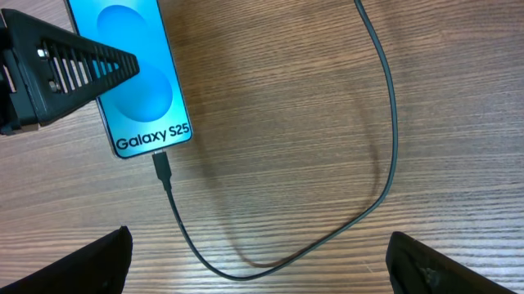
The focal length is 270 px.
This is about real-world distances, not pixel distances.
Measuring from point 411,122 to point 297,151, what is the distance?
0.332ft

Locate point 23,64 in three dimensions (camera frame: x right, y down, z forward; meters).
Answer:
(-0.138, -0.048, 0.154)

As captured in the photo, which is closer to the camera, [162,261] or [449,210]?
[449,210]

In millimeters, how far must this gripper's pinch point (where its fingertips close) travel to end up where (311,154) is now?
163

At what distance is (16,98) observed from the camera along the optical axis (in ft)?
0.504

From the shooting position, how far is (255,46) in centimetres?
24.4

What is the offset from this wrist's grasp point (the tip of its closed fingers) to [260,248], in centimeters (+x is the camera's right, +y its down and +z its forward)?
(0.1, 7.1, 17.9)

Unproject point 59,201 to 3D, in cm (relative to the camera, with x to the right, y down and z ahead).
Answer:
(-24.4, 6.7, 32.0)

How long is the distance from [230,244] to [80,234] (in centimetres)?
19.2

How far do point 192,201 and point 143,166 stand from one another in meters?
0.067

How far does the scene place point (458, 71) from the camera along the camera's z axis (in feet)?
0.701

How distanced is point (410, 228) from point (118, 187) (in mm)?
303

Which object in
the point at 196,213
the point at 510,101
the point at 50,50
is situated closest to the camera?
the point at 50,50

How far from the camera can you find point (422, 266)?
7.5 centimetres

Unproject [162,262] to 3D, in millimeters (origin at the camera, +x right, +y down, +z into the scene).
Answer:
(-111, 134, 303)

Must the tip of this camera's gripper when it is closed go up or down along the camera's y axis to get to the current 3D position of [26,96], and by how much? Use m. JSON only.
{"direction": "up", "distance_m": 0.064}

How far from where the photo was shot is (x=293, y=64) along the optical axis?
0.239m

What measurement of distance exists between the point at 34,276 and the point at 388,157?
0.241m

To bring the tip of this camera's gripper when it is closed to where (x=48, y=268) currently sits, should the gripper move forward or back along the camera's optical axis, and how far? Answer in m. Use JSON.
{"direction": "back", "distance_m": 0.030}

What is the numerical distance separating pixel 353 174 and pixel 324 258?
0.091 meters

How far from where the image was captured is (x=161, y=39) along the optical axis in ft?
0.708

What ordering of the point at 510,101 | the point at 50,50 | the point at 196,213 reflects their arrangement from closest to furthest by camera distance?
the point at 50,50
the point at 510,101
the point at 196,213

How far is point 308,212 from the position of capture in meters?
0.257

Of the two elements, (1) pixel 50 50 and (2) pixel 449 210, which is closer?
(1) pixel 50 50

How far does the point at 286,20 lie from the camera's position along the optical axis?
0.235 meters

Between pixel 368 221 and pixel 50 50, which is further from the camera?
pixel 368 221

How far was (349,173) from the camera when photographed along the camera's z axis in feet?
0.798
